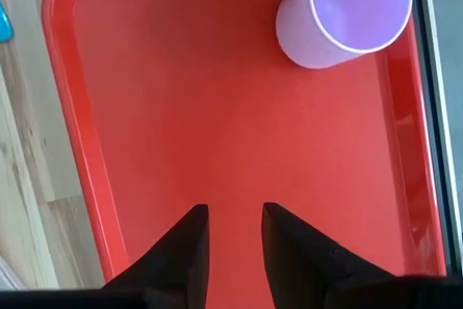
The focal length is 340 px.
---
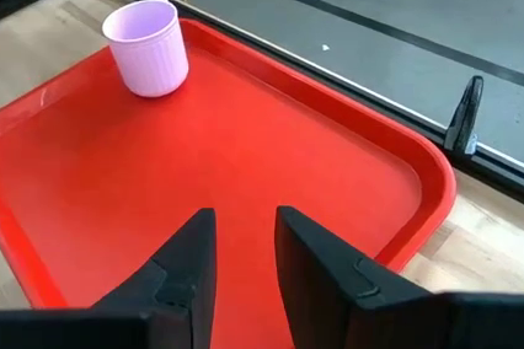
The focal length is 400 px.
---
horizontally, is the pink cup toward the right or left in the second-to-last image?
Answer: right
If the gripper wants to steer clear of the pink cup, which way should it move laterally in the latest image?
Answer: right
